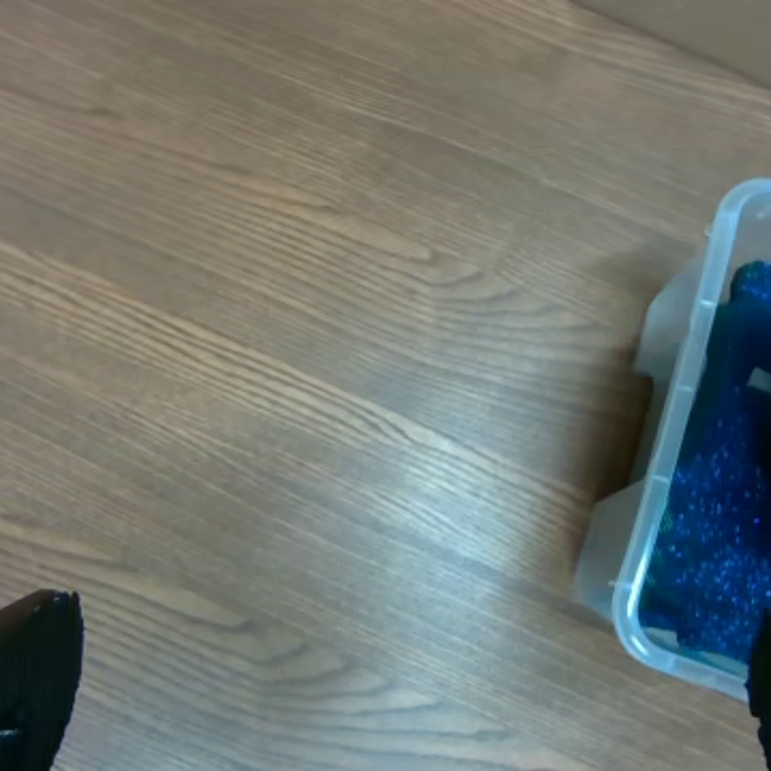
Estimate depth: the sparkly blue cloth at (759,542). Tell me briefly.
=> Roughly 365 millimeters from the viewpoint.
Please report the left/right offset of the sparkly blue cloth from the gripper. Tell me briefly.
=> 183 millimeters right, approximately.
